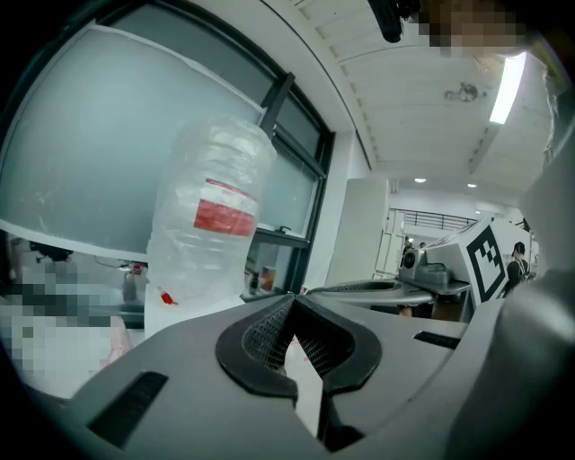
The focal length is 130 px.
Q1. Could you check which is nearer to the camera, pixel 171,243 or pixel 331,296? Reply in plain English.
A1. Between pixel 331,296 and pixel 171,243, the nearer to the camera turns out to be pixel 331,296.

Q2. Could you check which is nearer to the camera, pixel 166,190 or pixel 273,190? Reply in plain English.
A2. Between pixel 273,190 and pixel 166,190, the nearer to the camera turns out to be pixel 166,190.

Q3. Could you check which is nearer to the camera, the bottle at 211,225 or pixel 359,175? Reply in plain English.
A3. Between pixel 359,175 and the bottle at 211,225, the nearer to the camera turns out to be the bottle at 211,225.

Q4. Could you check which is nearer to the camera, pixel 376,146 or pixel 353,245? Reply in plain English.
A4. Between pixel 353,245 and pixel 376,146, the nearer to the camera turns out to be pixel 353,245.

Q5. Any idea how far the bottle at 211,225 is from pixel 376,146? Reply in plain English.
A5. The 3D distance between the bottle at 211,225 and pixel 376,146 comes to 2702 mm.

